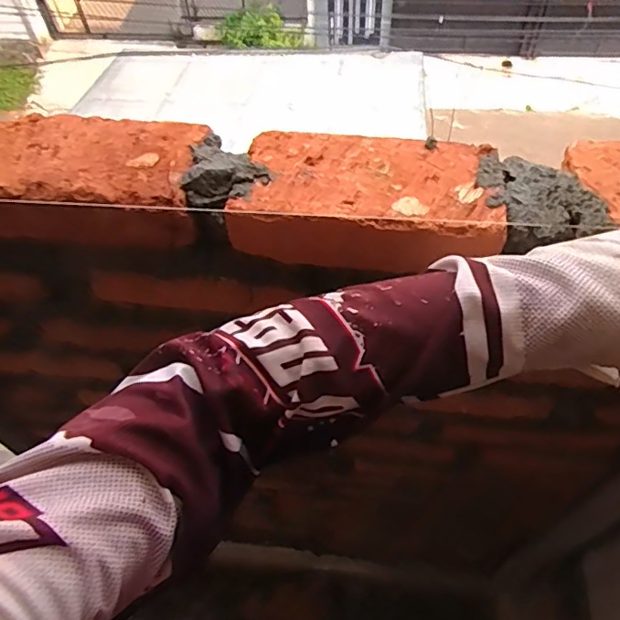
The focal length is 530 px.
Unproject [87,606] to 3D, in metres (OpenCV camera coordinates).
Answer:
(-0.094, 0.126, 0.225)

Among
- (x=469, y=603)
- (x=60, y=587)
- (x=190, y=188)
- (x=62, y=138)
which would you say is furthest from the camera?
(x=469, y=603)

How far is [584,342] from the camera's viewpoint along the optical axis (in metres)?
0.267

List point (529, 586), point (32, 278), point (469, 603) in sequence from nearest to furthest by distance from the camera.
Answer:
point (32, 278) → point (529, 586) → point (469, 603)

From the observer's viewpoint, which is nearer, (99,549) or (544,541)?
(99,549)

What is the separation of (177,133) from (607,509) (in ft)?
2.194

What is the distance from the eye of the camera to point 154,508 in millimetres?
247

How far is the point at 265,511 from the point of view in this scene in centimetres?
105.3

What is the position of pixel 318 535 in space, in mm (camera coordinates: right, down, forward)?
(18, 462, 1089)

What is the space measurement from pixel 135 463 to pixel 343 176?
0.242 meters

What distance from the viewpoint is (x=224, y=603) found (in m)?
1.435

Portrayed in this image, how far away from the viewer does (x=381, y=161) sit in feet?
1.303

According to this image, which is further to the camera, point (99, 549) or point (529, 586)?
point (529, 586)

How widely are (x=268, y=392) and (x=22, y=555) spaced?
129mm

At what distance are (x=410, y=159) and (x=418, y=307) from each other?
165 mm

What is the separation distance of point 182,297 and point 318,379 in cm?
22.2

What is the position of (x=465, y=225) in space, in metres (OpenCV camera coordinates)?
(0.103, -0.056, 0.353)

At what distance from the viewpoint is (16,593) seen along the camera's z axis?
21.2 centimetres

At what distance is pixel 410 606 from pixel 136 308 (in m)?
1.284

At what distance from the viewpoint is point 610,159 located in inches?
15.16

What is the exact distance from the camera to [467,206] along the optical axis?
0.364 meters

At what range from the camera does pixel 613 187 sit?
369 millimetres

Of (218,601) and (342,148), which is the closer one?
(342,148)
